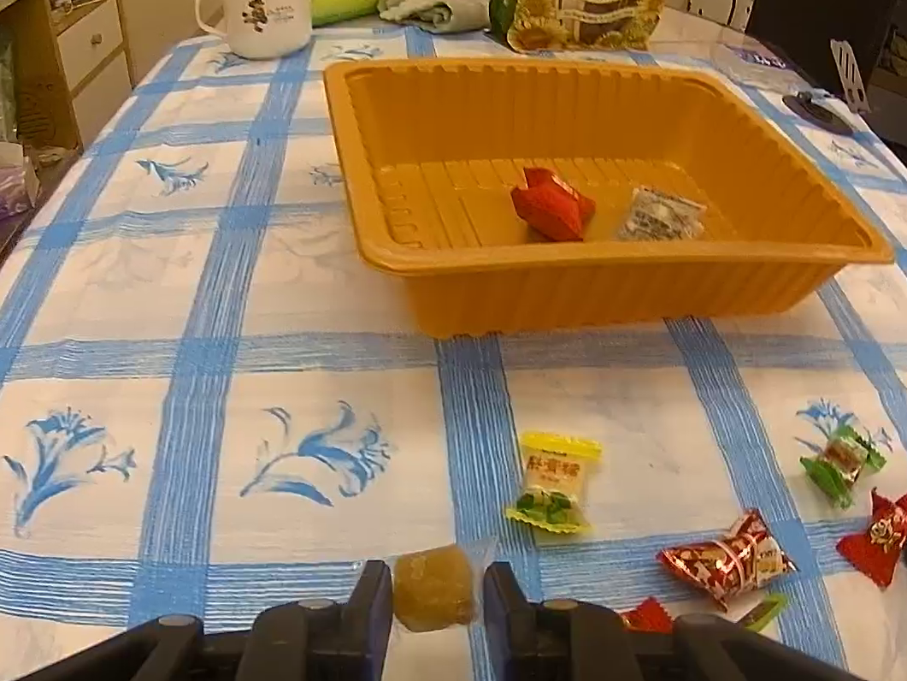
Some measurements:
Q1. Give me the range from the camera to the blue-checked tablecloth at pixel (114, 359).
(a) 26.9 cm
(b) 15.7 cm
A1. (a)

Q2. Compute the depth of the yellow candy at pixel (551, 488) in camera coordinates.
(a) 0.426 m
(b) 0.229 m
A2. (b)

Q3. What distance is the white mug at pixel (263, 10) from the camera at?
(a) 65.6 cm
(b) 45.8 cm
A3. (b)

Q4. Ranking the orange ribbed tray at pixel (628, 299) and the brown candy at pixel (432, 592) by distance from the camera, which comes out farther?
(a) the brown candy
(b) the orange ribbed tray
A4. (b)

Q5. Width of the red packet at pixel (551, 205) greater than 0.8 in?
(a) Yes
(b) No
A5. (a)

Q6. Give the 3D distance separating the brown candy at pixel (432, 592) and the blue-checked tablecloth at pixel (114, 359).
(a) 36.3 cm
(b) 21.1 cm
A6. (b)

